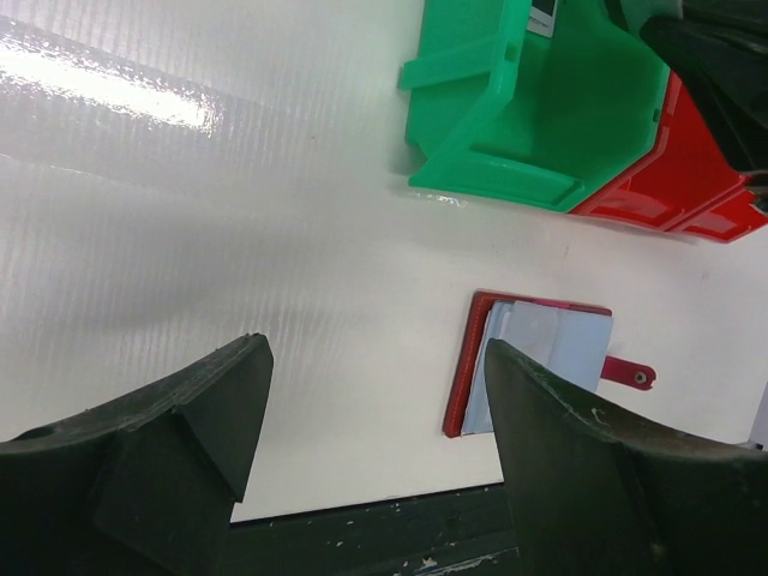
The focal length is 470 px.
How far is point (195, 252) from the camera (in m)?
0.214
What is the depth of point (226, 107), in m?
0.208
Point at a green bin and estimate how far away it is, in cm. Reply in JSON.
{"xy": [523, 117], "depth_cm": 30.0}
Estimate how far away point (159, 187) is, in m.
0.201
